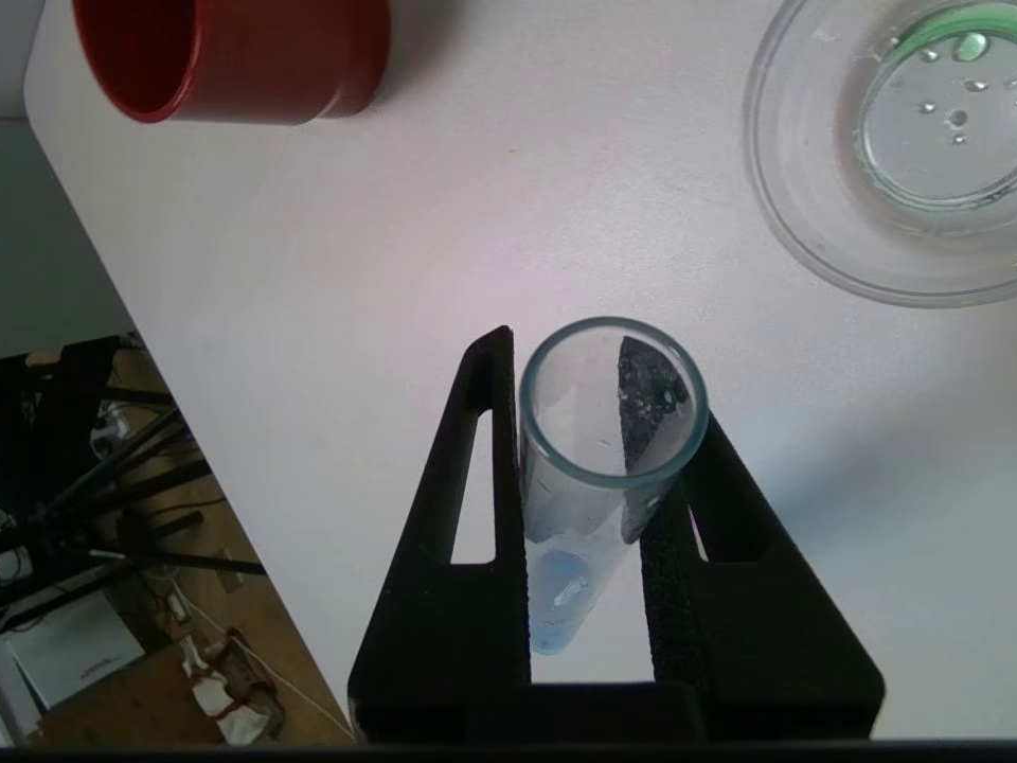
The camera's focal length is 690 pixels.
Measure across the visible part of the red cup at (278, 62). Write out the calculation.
Actual span ≈ 11.1 cm
Endpoints: (87, 62), (387, 62)
Span in the image = 387 - 87 = 300 px
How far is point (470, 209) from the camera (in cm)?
28.3
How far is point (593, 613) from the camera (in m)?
0.293
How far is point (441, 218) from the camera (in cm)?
29.4
